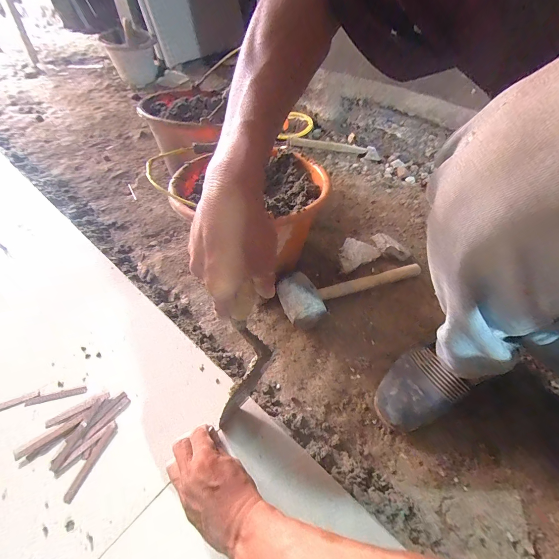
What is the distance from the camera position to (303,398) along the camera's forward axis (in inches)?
17.74

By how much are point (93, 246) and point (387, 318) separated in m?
0.646

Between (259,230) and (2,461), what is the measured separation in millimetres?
459

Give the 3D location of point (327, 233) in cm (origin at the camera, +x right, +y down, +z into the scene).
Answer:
(12.3, -11.8, 71.9)

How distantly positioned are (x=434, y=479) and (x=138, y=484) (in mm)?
393

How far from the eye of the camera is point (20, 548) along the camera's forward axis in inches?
12.38

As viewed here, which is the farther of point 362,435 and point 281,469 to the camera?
point 362,435

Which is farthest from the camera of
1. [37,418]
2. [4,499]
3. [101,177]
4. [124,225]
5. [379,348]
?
[101,177]

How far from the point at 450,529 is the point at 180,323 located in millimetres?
487

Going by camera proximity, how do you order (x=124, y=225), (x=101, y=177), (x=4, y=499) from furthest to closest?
(x=101, y=177), (x=124, y=225), (x=4, y=499)

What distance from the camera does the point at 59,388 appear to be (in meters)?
0.428

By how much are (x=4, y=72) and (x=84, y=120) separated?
4.107 ft

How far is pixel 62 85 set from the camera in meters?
1.555

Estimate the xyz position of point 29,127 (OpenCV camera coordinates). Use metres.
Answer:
(-1.059, -0.645, 1.200)

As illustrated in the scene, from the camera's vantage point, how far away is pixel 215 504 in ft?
0.923

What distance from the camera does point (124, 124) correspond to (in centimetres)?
117.4

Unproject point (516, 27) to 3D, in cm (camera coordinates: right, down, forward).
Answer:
(17.7, -18.8, 21.2)

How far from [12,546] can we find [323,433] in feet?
1.261

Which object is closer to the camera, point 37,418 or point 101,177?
point 37,418

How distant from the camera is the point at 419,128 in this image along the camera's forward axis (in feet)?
2.969

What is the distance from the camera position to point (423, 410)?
40.9cm

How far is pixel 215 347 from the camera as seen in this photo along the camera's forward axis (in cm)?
50.4
